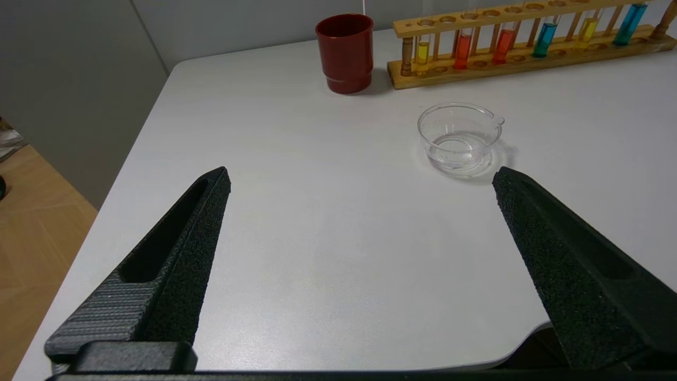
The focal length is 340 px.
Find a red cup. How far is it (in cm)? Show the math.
Pixel: (344, 70)
Opposite edges: (320, 53), (372, 53)
Size in pixels = 372 - 320 = 52 px
Physical size ≈ 7.3 cm
Depth = focal length × physical size / size in pixels = 340 × 7.3 / 52 = 47.7 cm
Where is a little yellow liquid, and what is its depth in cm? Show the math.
Pixel: (424, 45)
Opposite edges: (421, 73), (423, 41)
Size in pixels = √((423 - 421)² + (73 - 41)²) = 32 px
Physical size ≈ 4.4 cm
Depth = focal length × physical size / size in pixels = 340 × 4.4 / 32 = 46.8 cm
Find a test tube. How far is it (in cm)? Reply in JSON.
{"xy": [628, 24], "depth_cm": 46.6}
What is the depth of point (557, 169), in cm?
36.0
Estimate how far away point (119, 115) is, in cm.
77.0
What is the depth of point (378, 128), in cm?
43.9
